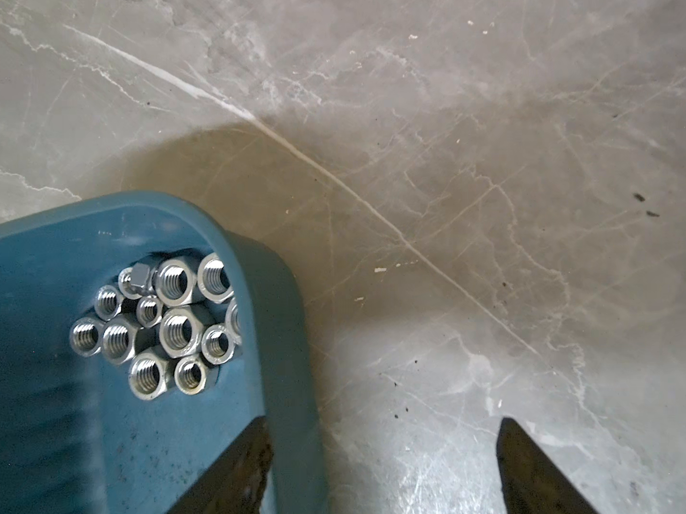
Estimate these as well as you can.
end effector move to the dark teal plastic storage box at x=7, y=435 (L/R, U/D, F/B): 20 cm to the left, 7 cm down and 5 cm forward.
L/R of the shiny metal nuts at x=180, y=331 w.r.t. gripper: Left.
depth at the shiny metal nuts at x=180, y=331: 17 cm.
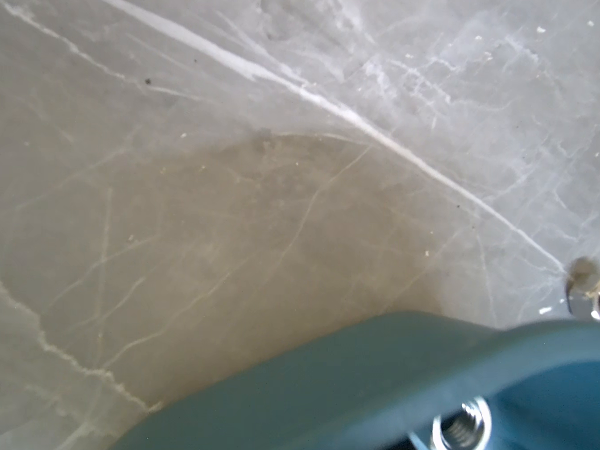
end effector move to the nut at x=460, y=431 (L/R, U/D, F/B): 6 cm to the right, 2 cm down and 0 cm back.
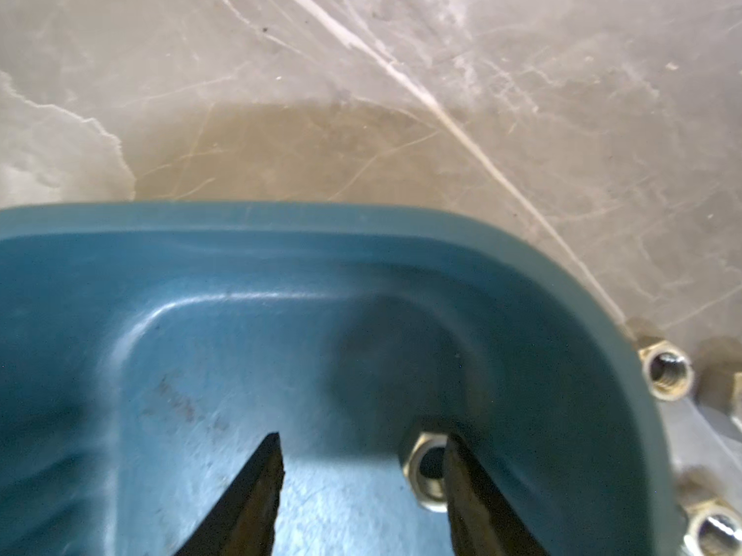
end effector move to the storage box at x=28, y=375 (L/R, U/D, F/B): 10 cm to the left, 2 cm up and 1 cm forward.
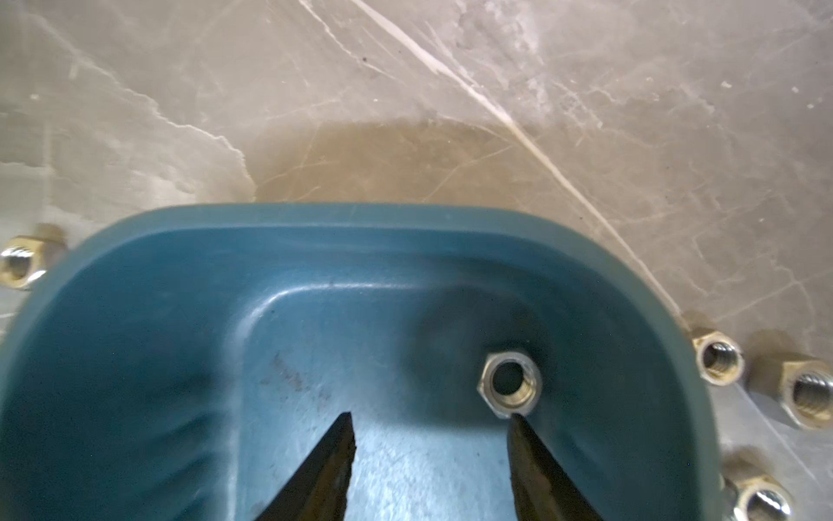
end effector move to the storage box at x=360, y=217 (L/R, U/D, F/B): 2 cm to the left, 7 cm up and 0 cm forward.
